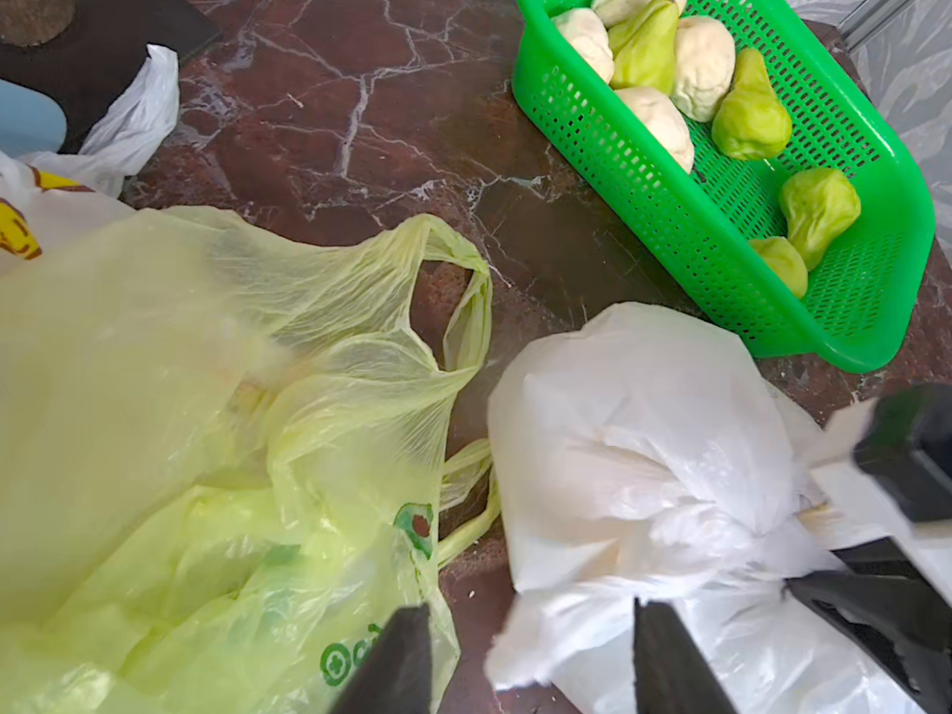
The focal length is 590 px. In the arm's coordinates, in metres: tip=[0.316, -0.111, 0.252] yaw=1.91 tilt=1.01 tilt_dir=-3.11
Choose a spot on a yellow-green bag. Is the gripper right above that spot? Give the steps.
Yellow-green bag: pixel (152, 551)
Spot straight below the gripper: (330, 622)
Error right in the picture ≈ -0.074 m
Error up in the picture ≈ 0.023 m
Picture right, in the arm's axes = (cos(yaw), sin(yaw)) = (cos(1.91), sin(1.91)) = (-0.333, 0.943)
Picture up, in the arm's axes = (-sin(yaw), cos(yaw)) = (-0.943, -0.333)
Move = error right × picture right + error up × picture up = -0.074 × (-0.333, 0.943) + 0.023 × (-0.943, -0.333) = (0.003, -0.077) m
Goal = tip + move = (0.316, -0.111) + (0.003, -0.077) = (0.319, -0.188) m
Length of the move = √(0.003² + (-0.077)²) = 0.077 m
Lined up (within 0.02 m)? 0.077 ≥ 0.02, so no
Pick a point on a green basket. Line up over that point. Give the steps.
Green basket: pixel (696, 218)
Spot straight below the gripper: (330, 622)
Error right in the picture ≈ 0.190 m
Error up in the picture ≈ 0.223 m
Picture right, in the arm's axes = (cos(yaw), sin(yaw)) = (cos(1.91), sin(1.91)) = (-0.333, 0.943)
Picture up, in the arm's axes = (-sin(yaw), cos(yaw)) = (-0.943, -0.333)
Move = error right × picture right + error up × picture up = 0.190 × (-0.333, 0.943) + 0.223 × (-0.943, -0.333) = (-0.274, 0.105) m
Goal = tip + move = (0.316, -0.111) + (-0.274, 0.105) = (0.042, -0.006) m
Length of the move = √((-0.274)² + 0.105²) = 0.293 m
Lined up to begin with (within 0.02 m)? 0.293 ≥ 0.02, so no
